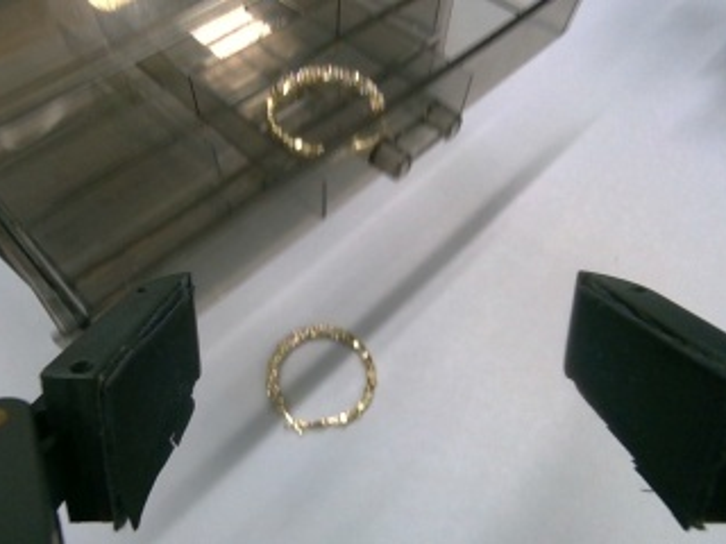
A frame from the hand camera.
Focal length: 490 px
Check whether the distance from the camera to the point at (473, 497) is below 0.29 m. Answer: yes
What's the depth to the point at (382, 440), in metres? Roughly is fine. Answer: 0.19 m
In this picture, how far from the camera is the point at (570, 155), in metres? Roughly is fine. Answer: 0.28 m
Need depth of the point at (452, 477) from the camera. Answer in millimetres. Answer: 183 mm
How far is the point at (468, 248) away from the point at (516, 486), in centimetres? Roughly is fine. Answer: 11 cm
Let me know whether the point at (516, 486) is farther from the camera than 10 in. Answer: no
